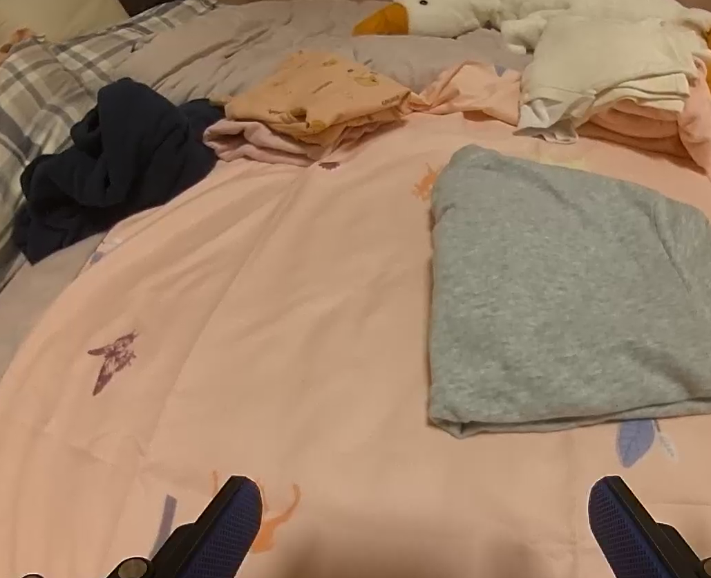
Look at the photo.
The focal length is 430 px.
**Question:** Between the surface at (430,147) and the surface at (385,348), what's the distance?
a: 88 centimeters
b: 51 centimeters
c: 30 centimeters
d: 17 centimeters
**Answer:** c

**Question:** Looking at this photo, what's the depth of the surface at (385,348)?
a: 27 centimeters
b: 58 centimeters
**Answer:** a

**Question:** please estimate depth for the surface at (507,175)
a: 23 centimeters
b: 33 centimeters
c: 16 centimeters
**Answer:** b

**Question:** Where along the depth axis is the surface at (133,181), counting from the camera?
a: 43 centimeters
b: 27 centimeters
c: 17 centimeters
**Answer:** a

**Question:** distance camera the surface at (428,311)
a: 45 centimeters
b: 29 centimeters
**Answer:** b

**Question:** What's the depth to the surface at (430,147)?
a: 98 centimeters
b: 11 centimeters
c: 23 centimeters
d: 47 centimeters
**Answer:** d

